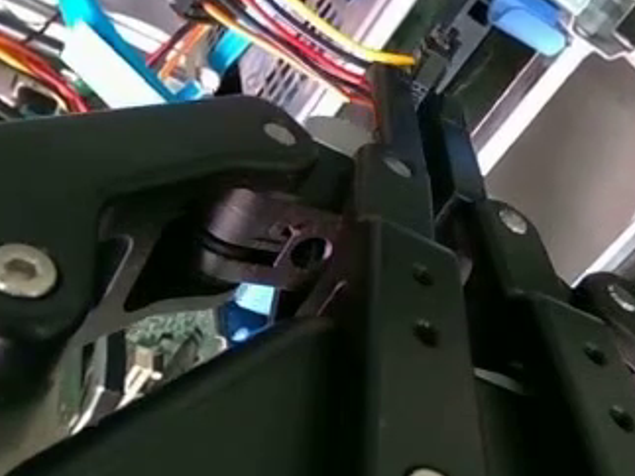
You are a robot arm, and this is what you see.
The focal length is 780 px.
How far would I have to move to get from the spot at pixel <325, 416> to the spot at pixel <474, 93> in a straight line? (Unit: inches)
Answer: It comes to 4.4 inches.
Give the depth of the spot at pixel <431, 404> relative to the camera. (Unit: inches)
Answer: Estimated at 3.0 inches.
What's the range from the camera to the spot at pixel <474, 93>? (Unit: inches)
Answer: Roughly 6.8 inches.
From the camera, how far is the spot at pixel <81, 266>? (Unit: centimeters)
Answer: 7.6 centimeters, roughly.
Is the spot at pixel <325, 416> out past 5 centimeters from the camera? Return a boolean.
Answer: True
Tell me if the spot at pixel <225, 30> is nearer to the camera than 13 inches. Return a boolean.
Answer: True
